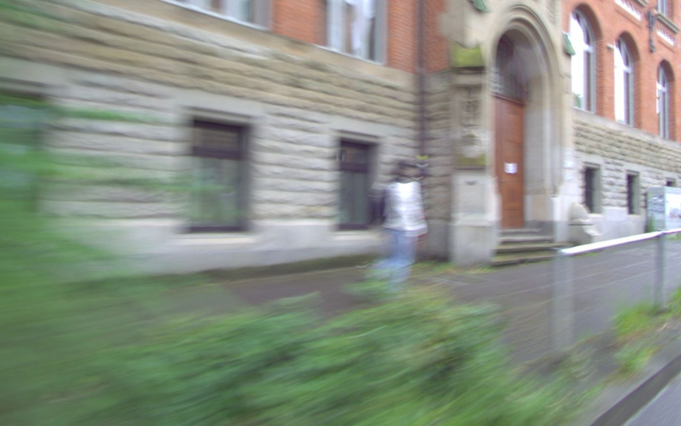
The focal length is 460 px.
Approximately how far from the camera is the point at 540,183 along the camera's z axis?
11.3 metres

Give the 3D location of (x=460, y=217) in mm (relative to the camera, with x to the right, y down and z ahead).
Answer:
(2187, 69, 8428)

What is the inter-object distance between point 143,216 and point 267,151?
6.97ft

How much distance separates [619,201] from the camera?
44.6 feet

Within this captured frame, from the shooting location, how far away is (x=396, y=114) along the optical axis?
29.8 ft

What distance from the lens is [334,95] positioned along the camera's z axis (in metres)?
8.09

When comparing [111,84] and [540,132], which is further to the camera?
[540,132]

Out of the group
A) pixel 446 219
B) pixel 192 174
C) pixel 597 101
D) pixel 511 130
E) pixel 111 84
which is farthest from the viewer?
pixel 597 101

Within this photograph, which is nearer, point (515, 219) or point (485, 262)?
point (485, 262)

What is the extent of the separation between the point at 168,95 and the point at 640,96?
15.6 m

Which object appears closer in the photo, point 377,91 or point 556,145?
point 377,91

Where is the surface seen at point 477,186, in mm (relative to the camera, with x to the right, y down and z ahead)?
(2490, -461, 8405)

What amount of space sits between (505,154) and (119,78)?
841 cm

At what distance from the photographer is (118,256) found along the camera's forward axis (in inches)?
230

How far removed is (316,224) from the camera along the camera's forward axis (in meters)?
7.83

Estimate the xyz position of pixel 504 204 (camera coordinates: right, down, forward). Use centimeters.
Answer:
(387, -20, 1087)

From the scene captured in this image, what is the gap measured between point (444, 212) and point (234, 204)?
13.5 ft

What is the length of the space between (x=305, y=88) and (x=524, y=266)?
4965 millimetres

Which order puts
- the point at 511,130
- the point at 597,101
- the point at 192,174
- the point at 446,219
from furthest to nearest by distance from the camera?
1. the point at 597,101
2. the point at 511,130
3. the point at 446,219
4. the point at 192,174

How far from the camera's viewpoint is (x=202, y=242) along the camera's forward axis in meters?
6.55

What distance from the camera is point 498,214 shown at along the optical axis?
9392 millimetres

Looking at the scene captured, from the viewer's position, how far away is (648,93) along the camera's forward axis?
50.7 feet

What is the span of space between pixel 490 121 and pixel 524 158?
8.53ft
